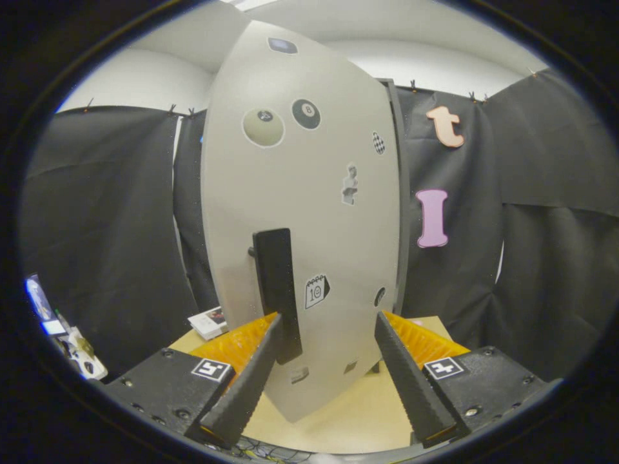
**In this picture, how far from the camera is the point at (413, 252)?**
Around 96.1 centimeters

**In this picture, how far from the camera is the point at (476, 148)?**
Around 79.1 centimeters

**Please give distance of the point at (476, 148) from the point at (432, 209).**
Around 51.7 centimeters

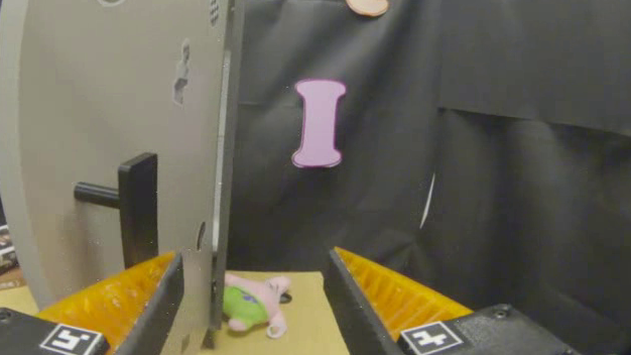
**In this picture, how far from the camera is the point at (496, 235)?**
Around 98.3 centimeters

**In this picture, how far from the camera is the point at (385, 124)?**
Around 113.8 centimeters

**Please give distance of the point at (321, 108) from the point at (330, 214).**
Around 43.0 centimeters

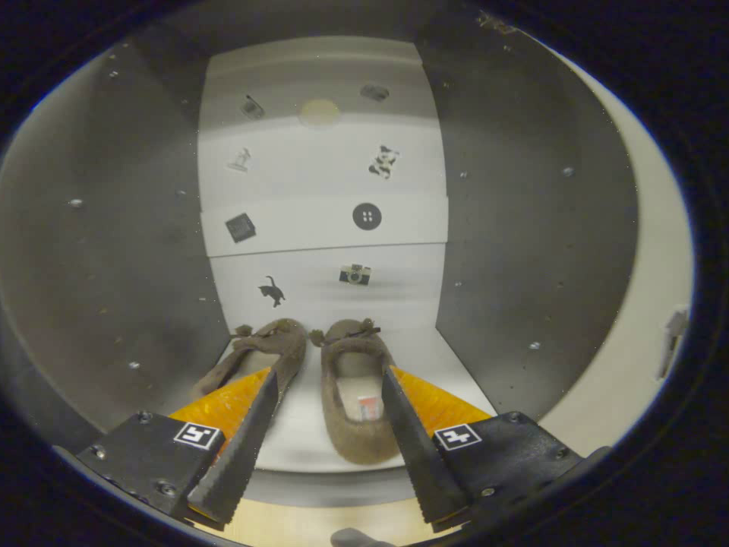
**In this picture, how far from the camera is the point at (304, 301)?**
Around 34.5 centimeters

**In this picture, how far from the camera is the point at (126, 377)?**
Around 11.1 centimeters

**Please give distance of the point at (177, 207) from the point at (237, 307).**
Around 19.1 centimeters

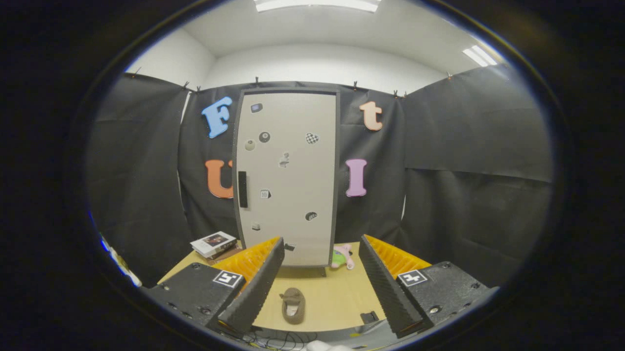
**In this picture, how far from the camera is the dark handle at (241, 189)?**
Around 53.4 centimeters

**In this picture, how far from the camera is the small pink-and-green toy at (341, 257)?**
Around 74.0 centimeters

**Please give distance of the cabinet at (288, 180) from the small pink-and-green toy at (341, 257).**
Around 56.9 centimeters

